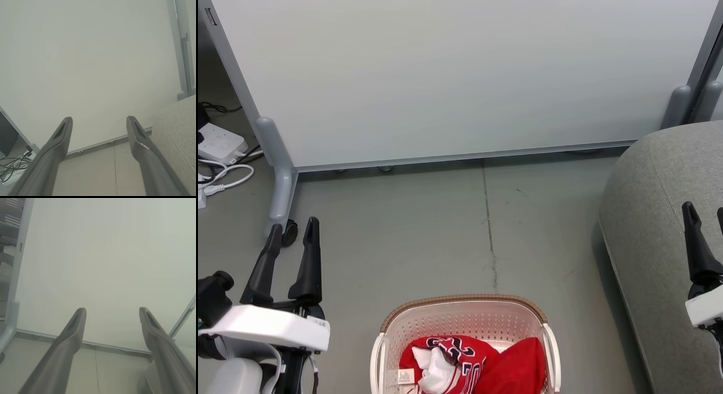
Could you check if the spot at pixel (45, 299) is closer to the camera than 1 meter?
Yes.

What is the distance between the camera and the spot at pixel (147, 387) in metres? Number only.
0.640

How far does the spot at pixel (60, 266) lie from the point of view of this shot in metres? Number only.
0.611

